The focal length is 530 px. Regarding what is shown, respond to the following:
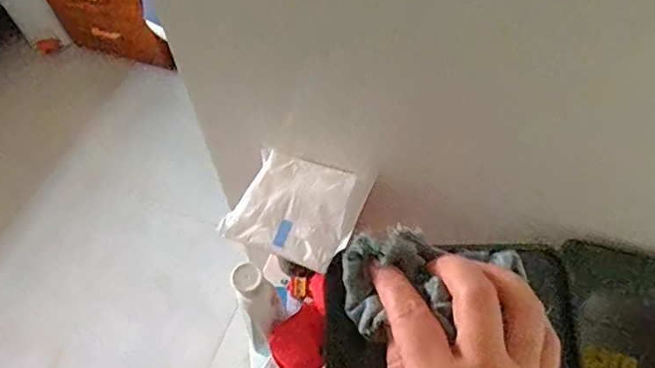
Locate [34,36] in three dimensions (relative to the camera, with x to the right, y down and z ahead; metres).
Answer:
(-1.061, -0.534, 1.909)

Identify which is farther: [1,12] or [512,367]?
[1,12]

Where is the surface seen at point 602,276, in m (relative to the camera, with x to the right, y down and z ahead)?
(0.244, 0.082, 0.470)

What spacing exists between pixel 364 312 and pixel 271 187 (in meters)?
0.26

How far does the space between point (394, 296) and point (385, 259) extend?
2.3 centimetres

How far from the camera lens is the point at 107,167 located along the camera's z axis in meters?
1.52

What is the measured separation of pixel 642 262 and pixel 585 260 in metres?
0.04

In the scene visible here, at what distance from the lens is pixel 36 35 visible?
1.88 m

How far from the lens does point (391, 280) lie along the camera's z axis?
11.22 inches

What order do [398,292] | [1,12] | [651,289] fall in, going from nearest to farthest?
[398,292], [651,289], [1,12]

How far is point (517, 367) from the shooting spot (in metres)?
0.25

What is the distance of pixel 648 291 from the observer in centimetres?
45.7

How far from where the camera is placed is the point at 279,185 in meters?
0.53

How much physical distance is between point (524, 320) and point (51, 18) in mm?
1974

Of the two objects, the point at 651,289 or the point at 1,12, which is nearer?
the point at 651,289

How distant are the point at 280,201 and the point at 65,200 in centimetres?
121.2

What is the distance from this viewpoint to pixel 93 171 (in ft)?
5.03

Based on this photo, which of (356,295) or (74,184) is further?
(74,184)

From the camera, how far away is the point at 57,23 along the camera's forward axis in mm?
1837

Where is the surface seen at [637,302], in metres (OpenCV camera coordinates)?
(0.268, 0.102, 0.457)

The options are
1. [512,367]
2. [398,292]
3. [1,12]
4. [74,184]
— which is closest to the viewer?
[512,367]

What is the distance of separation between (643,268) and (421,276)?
0.28 metres

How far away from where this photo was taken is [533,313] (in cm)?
26.4
